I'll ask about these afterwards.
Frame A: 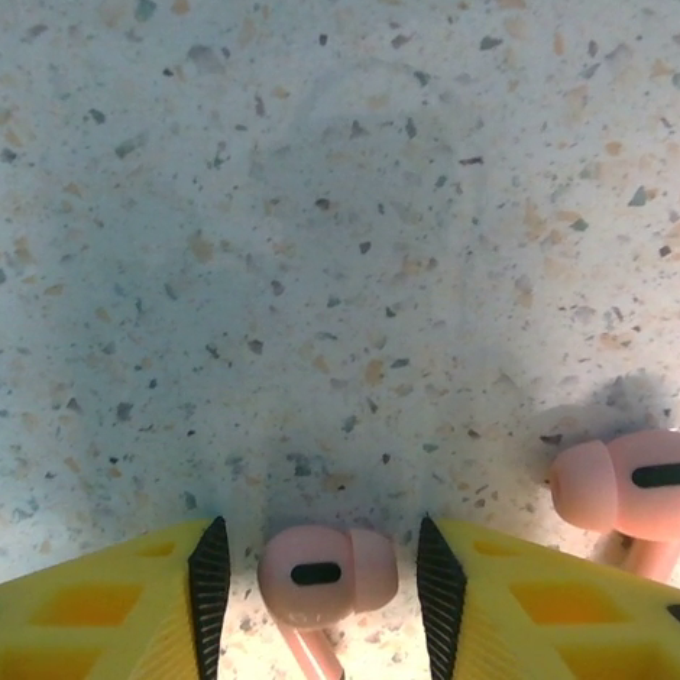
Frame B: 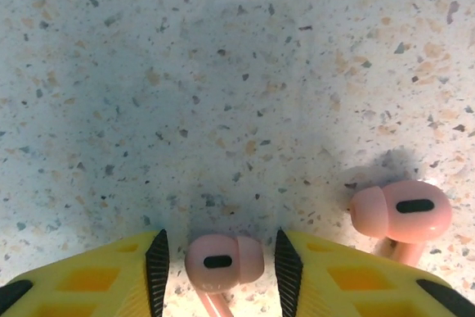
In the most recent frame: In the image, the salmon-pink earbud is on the right.
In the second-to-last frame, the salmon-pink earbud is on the right.
